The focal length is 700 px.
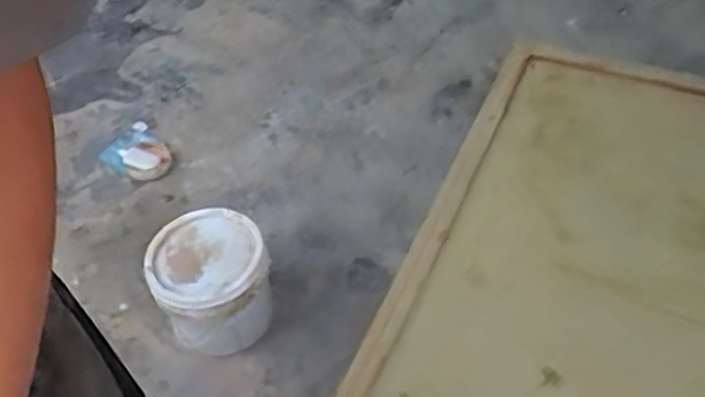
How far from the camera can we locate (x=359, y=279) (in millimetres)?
1253

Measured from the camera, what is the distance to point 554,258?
0.916 metres

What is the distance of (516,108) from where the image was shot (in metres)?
1.171

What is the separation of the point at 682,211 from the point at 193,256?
75.3 centimetres

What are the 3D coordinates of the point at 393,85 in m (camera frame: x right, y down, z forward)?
(0.092, -0.256, 1.580)

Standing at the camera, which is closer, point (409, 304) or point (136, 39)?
point (409, 304)

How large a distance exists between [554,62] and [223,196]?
69.3 cm

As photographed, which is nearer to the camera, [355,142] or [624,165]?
[624,165]

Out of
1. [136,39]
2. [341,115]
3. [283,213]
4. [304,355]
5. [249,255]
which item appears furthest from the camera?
[136,39]

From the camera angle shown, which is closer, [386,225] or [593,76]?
[593,76]

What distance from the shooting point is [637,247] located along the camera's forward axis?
1147 mm

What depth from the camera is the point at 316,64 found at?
1.687m

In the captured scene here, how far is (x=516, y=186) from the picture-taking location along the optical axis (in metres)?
1.105

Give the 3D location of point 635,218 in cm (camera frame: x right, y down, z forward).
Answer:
(45.0, 3.2, 111.1)

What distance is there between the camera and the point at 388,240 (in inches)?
50.08

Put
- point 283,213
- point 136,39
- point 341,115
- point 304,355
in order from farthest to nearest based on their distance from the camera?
point 136,39, point 341,115, point 283,213, point 304,355

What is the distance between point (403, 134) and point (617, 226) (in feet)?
1.624

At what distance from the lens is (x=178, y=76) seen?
1.683 meters

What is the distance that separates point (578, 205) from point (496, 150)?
0.170 metres

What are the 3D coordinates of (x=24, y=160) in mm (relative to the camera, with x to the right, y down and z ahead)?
(-154, -18, 328)

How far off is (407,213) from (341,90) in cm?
45.4

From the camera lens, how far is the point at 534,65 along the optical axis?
127.6 cm

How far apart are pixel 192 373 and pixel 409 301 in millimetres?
401
